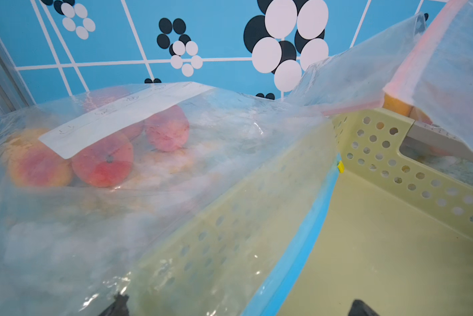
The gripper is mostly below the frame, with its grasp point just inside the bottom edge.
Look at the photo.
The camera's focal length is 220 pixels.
the basket at (432, 247) lateral offset from jaws: 203 mm right
camera range to the basket at (432, 247): 231 mm
